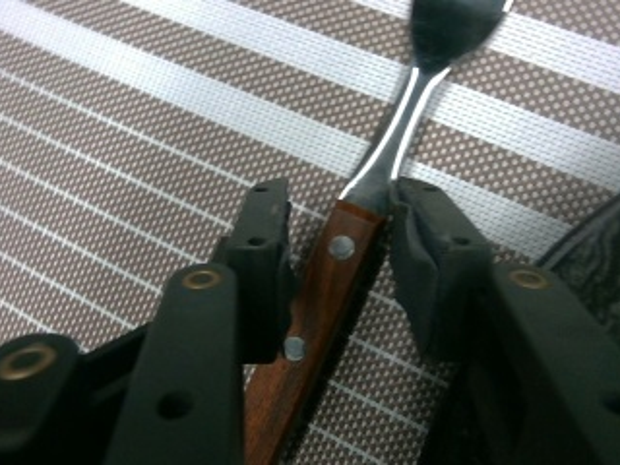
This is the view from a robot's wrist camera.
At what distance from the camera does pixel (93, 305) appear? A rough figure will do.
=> About 12 cm.
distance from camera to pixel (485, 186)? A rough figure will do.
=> That's 10 cm.
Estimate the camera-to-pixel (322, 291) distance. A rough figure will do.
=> About 10 cm.
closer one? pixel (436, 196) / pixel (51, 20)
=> Pixel (436, 196).
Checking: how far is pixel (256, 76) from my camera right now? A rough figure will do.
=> It's roughly 12 cm from the lens.
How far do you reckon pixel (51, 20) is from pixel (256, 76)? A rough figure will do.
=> ~7 cm
